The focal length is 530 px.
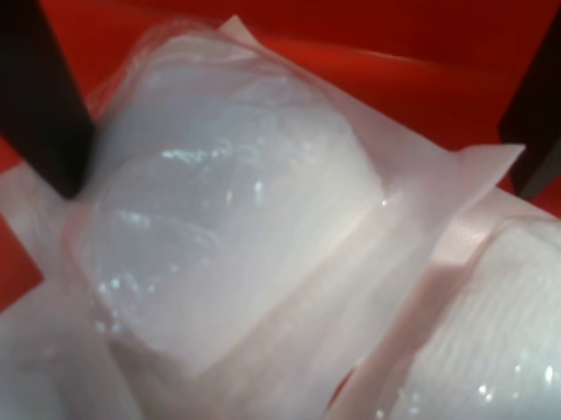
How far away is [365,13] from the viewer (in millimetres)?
127

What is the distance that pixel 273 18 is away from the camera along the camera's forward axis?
0.137 metres

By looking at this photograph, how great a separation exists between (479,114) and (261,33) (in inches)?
2.29

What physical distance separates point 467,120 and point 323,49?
40 mm

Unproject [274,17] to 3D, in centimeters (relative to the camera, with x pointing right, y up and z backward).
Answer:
(-0.2, 4.8, -13.7)

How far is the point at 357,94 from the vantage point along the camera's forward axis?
12.7cm

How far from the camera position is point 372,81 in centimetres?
12.7

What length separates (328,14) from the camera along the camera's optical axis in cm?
13.1

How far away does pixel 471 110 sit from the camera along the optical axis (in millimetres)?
121

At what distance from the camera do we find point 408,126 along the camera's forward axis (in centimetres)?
11.8

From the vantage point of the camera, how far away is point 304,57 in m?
0.134

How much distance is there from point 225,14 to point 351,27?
0.112 feet

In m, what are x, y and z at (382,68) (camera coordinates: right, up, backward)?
(0.024, 0.033, -0.129)

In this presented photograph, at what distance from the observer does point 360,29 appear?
0.130m

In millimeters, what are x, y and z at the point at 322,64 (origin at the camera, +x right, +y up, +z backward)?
(10, 35, -132)
